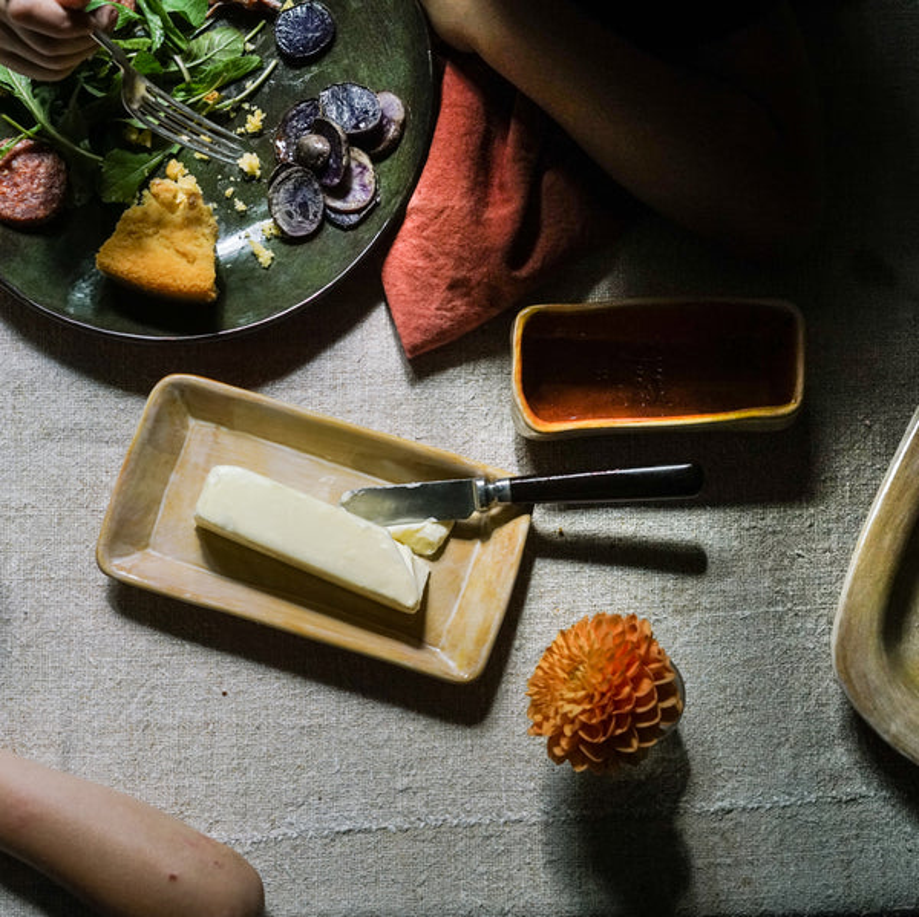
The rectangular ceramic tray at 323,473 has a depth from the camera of 0.74 metres.
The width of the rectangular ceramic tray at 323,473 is 0.11 metres.
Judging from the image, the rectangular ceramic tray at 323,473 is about 0.20 metres long.
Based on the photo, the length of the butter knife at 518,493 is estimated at 0.17 metres.
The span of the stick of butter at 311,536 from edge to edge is 0.03 metres.
